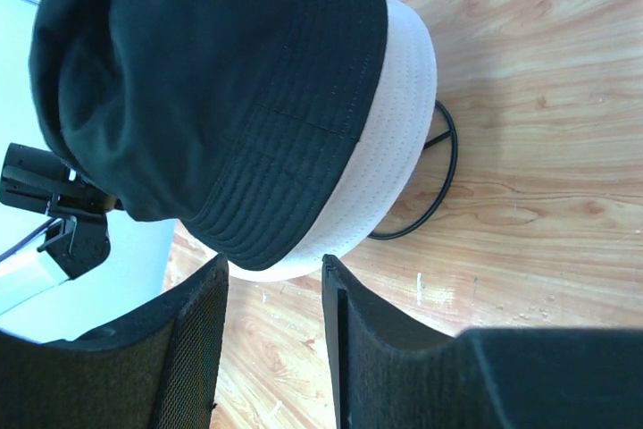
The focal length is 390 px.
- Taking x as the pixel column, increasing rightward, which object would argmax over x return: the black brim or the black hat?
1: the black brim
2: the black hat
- 1
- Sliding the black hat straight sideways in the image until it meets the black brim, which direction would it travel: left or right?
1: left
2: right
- 2
